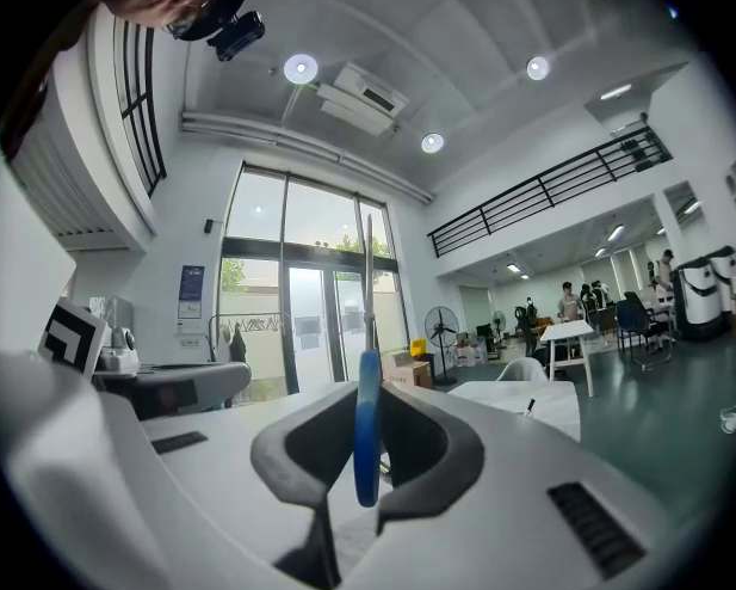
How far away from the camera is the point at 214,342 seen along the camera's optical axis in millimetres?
1751

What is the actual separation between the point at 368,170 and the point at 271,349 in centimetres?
398.3

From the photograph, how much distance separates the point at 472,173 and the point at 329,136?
11.383 ft

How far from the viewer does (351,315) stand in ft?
10.374

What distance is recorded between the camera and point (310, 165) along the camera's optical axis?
304.8 centimetres

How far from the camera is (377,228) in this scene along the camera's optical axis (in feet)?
13.747

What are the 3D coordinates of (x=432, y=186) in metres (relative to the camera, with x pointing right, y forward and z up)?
(1.772, 4.379, 3.008)

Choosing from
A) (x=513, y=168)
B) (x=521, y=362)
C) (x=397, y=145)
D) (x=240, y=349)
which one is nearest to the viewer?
(x=521, y=362)

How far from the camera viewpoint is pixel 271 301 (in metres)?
2.485

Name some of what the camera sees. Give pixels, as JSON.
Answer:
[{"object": "scissors", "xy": [366, 423]}]

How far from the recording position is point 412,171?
15.028 ft

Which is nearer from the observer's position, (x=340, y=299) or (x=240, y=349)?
(x=240, y=349)

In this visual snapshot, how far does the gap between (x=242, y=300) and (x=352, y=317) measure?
177.8 cm

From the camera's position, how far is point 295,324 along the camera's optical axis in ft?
8.482

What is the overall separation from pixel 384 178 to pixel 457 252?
2.443 metres

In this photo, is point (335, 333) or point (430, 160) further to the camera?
point (430, 160)

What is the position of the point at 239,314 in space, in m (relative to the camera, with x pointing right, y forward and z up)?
(-1.630, 2.004, -0.249)

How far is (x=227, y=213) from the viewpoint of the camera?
216.6cm
